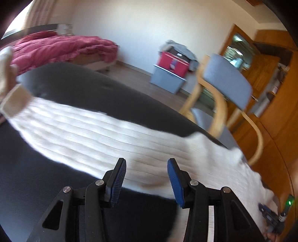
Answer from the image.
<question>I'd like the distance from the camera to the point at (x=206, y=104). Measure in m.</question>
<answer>~2.632 meters</answer>
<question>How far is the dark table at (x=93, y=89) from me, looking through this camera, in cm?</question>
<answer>~24.4 centimeters</answer>
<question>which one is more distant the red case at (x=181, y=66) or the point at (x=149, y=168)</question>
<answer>The red case at (x=181, y=66)</answer>
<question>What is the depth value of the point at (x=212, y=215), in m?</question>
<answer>~0.131 meters</answer>
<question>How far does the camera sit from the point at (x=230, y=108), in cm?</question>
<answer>~196.6 centimeters</answer>
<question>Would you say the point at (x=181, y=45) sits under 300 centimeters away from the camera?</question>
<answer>Yes</answer>
